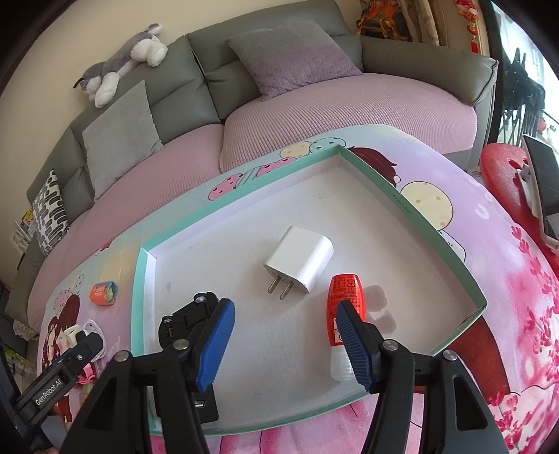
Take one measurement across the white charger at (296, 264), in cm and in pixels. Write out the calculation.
True size ~ 4.0 cm
Edges: (274, 251), (317, 277)
Apparent size = sqrt((317 - 274)**2 + (277 - 251)**2) = 50 px
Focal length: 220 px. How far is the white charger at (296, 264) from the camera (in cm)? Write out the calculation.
Depth = focal length * true size / apparent size = 220 * 4.0 / 50 = 17.6 cm
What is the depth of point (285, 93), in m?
0.587
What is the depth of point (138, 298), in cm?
20.2
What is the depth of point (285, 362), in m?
0.146
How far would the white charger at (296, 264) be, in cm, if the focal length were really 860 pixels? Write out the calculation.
Depth = focal length * true size / apparent size = 860 * 4.0 / 50 = 68.8 cm
